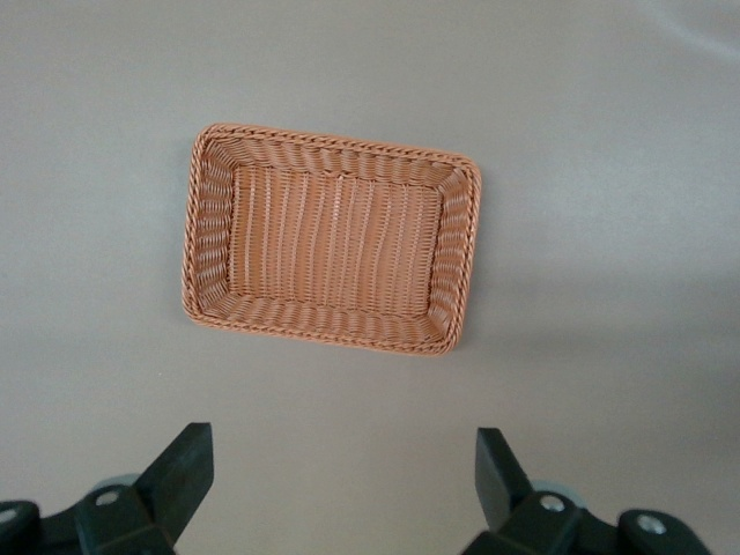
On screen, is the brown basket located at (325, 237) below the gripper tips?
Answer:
No.
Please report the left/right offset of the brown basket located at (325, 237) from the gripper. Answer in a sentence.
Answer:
Relative to the jaws, the side-to-side position of the brown basket is 5.4 cm left.
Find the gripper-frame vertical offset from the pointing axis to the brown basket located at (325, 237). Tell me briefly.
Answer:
It's 8.3 cm up.
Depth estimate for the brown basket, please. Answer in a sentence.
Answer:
The camera is separated from the brown basket by 59.1 cm.
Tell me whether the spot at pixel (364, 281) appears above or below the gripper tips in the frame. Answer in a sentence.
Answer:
The spot at pixel (364, 281) appears above the gripper tips in the frame.
